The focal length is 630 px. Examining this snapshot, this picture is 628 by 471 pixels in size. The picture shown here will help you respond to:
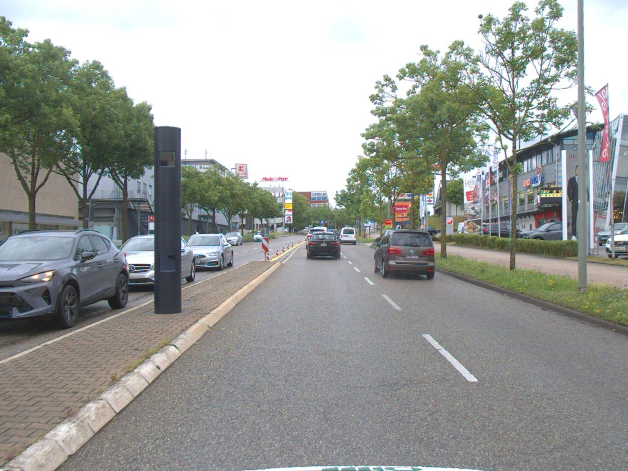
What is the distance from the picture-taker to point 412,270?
791 inches

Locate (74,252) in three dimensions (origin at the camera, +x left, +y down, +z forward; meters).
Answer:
(4.06, 0.27, 10.93)

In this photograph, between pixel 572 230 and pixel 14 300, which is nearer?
pixel 14 300

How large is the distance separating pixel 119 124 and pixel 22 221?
2369cm

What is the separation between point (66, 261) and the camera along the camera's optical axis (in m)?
10.4

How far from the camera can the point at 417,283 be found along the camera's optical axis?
63.0 feet

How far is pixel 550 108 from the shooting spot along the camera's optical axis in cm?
1934

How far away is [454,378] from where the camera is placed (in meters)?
6.65

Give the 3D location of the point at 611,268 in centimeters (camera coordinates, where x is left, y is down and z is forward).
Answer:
(-1070, 112, 2240)

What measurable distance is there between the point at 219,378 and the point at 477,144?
74.3 feet

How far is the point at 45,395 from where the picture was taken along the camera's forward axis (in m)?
5.45

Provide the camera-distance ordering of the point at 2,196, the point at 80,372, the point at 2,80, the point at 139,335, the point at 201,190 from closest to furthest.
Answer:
the point at 80,372 → the point at 139,335 → the point at 2,80 → the point at 2,196 → the point at 201,190

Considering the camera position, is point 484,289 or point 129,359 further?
point 484,289

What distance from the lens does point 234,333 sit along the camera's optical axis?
9.53 m

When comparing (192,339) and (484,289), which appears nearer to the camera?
(192,339)

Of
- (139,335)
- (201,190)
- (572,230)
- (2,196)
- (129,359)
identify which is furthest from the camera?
(201,190)

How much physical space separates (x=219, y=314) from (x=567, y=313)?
6790mm

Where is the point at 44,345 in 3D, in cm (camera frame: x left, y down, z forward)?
(329, 129, 790)

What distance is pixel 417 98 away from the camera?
2935 centimetres

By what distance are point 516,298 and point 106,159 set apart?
3136cm

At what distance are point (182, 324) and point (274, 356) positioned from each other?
7.46ft

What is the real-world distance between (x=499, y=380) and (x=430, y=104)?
22.9 meters

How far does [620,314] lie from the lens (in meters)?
10.6
